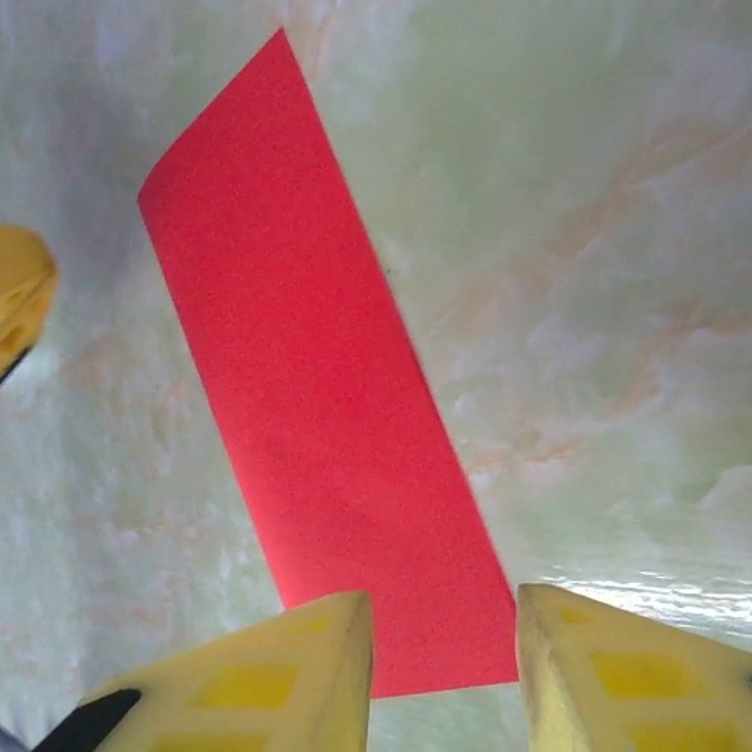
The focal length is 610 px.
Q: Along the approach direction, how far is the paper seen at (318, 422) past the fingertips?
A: ~10.4 centimetres
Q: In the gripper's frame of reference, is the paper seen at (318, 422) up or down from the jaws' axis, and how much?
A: down by 2.4 centimetres
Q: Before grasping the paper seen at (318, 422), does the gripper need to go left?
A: yep
